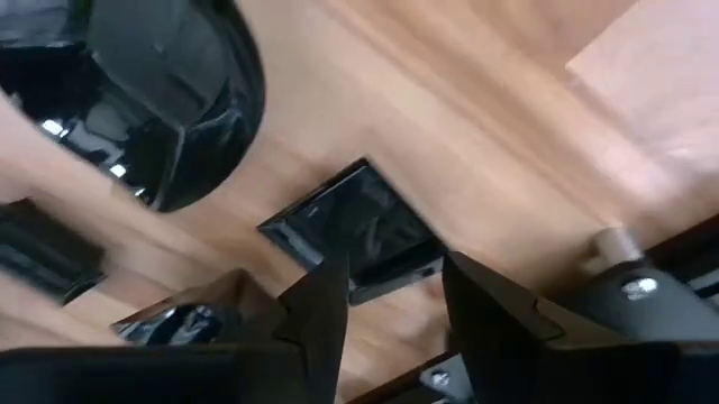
> distance from camera to the spot at pixel 89,170?
165 millimeters
> Give the 3D distance separating the larger wavy plate @ 169,101 and the small square plate @ 354,229.
80 millimeters
> depth from camera for the small square plate @ 354,229
149 millimeters
